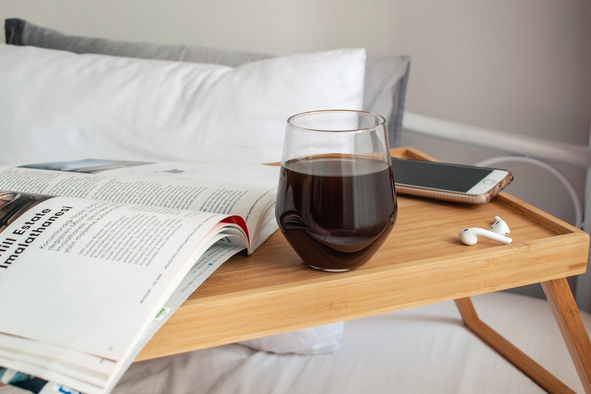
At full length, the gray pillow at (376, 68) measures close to 65.0 cm.
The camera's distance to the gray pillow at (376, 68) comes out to 86.8 cm.
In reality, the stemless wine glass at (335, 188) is 7.9 cm wide.
